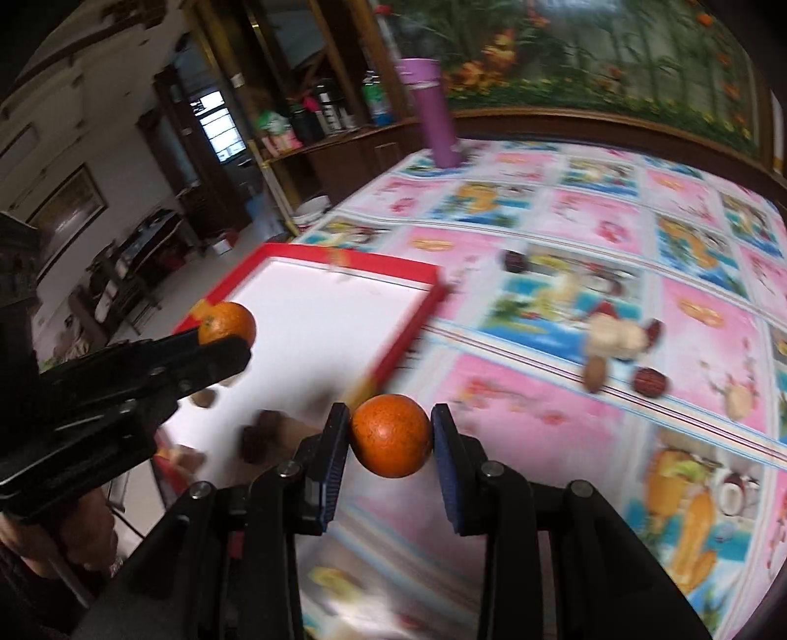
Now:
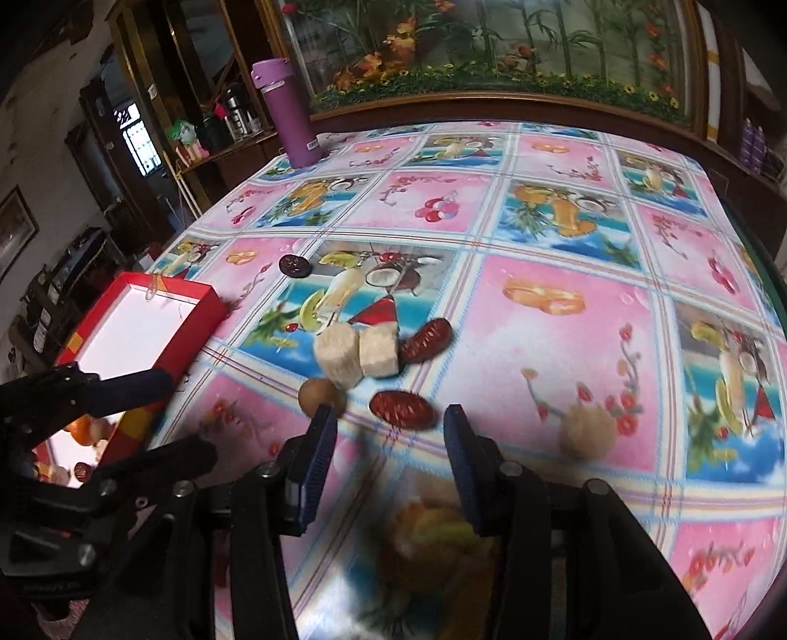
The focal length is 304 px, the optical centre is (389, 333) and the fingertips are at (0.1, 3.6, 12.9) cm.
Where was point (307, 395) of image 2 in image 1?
[594, 370]
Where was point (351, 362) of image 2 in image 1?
[619, 346]
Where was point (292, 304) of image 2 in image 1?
[523, 295]
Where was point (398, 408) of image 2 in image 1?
[653, 381]
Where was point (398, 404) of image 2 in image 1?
[653, 378]
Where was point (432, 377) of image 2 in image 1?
[654, 362]
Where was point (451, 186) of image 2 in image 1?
[611, 211]
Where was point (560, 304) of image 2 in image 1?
[711, 319]
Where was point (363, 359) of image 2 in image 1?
[628, 344]
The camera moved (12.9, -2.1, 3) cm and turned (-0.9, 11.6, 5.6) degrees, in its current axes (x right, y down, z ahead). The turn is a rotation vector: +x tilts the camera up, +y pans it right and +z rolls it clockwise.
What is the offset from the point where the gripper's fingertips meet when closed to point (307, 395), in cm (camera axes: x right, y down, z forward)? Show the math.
Same point in image 1: (594, 370)
Lens distortion: too large to triangulate
Estimated depth ≈ 14.1 cm
Right of the camera ≈ -4.0 cm
Down from the camera ≈ 3.0 cm
From the fingertips = (right, down, depth) - fingertips = (-4.0, 3.0, 14.1) - (0.1, 3.6, 12.9) = (-4.1, -0.6, 1.2) cm
Between the fingers? maybe
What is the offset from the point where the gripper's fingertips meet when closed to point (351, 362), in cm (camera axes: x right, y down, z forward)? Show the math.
Same point in image 1: (619, 346)
Lens distortion: too large to triangulate
Estimated depth ≈ 14.7 cm
Right of the camera = (x - centre x) * depth / focal length = (351 - 389) * 14.7 / 304 = -1.8 cm
Down from the camera = (y - centre y) * depth / focal length = (362 - 333) * 14.7 / 304 = 1.4 cm
From the fingertips = (right, down, depth) - fingertips = (-1.8, 1.4, 14.7) - (0.1, 3.6, 12.9) = (-1.9, -2.2, 1.8) cm
Between the fingers? no
